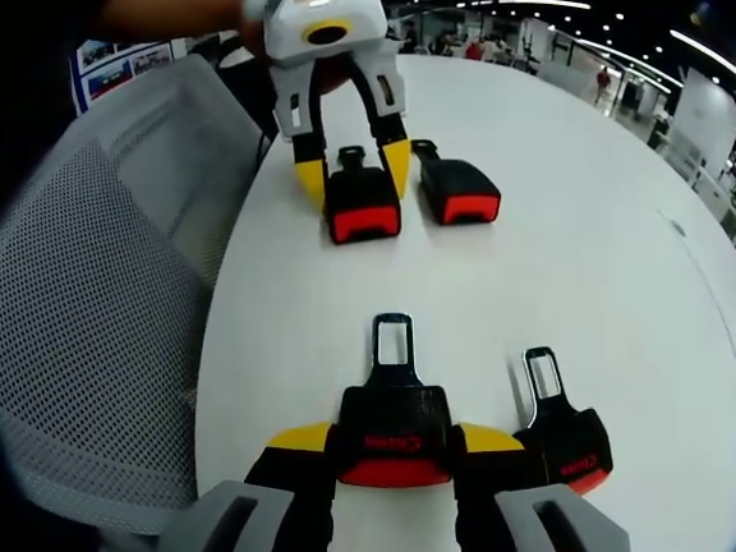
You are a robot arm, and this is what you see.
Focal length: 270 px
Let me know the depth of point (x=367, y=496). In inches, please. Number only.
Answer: 4
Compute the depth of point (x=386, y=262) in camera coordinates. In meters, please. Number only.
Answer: 0.19
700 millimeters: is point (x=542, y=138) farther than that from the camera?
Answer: No
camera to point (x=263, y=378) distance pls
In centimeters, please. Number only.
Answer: 14
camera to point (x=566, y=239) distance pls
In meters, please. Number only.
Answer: 0.20
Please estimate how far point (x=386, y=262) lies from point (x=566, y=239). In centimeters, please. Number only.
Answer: 17
